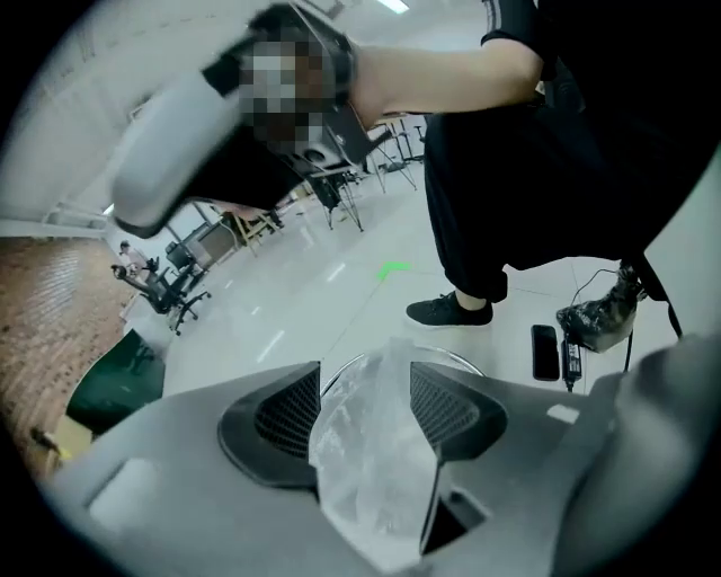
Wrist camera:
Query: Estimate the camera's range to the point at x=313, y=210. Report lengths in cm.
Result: Approximately 260.5 centimetres.
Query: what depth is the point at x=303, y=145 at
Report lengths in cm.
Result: Around 9.1 centimetres.
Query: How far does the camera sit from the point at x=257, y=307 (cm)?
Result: The depth is 107.1 centimetres.
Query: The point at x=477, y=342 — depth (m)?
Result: Close to 0.433 metres.
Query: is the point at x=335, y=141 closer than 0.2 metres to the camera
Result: yep
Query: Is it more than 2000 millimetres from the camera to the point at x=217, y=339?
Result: nope
